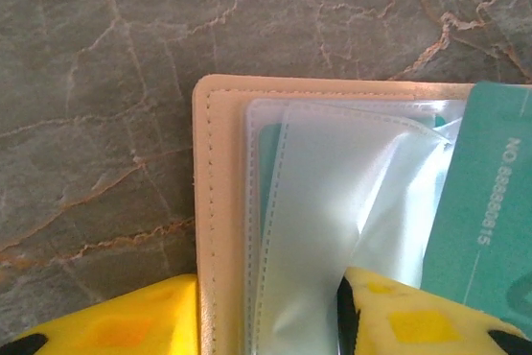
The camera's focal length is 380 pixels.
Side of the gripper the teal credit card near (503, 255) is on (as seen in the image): right
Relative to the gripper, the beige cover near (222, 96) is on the left.
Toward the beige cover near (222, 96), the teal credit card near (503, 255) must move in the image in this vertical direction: up.
